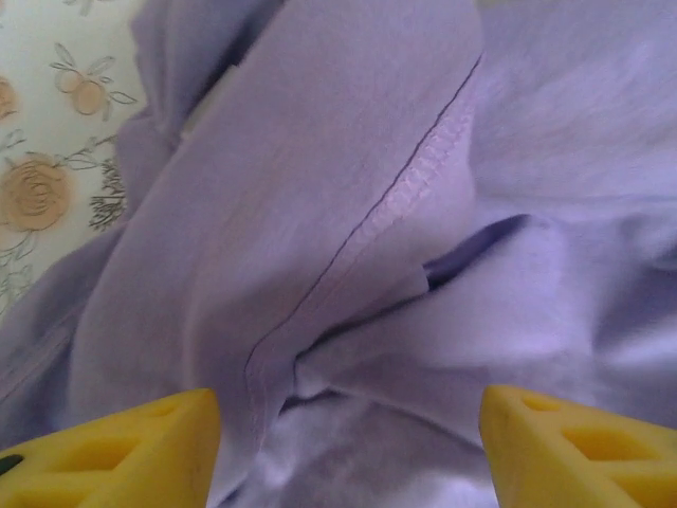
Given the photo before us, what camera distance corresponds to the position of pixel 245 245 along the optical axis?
3.87 inches

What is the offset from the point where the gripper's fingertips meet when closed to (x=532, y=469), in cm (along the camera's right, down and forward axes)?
(3.1, 0.3, -2.3)

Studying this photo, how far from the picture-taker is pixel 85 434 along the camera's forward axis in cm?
7.1

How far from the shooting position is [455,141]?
0.317 ft

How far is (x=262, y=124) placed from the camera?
93 millimetres

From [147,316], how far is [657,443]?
0.11 metres

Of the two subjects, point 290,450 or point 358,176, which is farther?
point 290,450

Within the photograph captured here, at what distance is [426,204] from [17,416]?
0.453 ft

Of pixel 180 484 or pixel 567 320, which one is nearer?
pixel 180 484

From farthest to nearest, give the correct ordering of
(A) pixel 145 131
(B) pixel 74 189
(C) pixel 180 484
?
(B) pixel 74 189, (A) pixel 145 131, (C) pixel 180 484

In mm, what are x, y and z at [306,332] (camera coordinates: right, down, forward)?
(-10, 23, 121)

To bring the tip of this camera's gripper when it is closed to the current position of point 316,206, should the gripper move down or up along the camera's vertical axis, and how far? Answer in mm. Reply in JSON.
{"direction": "up", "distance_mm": 45}

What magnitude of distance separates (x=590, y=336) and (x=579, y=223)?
3.6cm

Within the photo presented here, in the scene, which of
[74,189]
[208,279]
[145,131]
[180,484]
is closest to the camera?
[180,484]

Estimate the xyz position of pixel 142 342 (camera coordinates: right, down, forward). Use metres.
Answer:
(-0.054, 0.024, 0.111)

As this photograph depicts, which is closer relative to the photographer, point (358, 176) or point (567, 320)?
point (358, 176)

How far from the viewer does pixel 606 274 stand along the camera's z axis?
130 mm

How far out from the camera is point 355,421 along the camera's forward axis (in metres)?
0.13

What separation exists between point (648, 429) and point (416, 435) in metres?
0.07

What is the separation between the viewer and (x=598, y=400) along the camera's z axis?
127 millimetres

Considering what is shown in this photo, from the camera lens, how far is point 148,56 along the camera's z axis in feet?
0.38

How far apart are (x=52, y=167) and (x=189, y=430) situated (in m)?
0.13

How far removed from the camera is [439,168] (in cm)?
9.7

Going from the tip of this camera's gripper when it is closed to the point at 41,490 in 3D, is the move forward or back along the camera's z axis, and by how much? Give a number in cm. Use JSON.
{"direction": "back", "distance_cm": 3.5}

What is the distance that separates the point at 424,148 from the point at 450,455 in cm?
8.6

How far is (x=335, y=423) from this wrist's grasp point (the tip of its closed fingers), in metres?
0.04

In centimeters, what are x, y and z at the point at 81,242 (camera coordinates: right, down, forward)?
(-9.8, -0.4, 15.4)
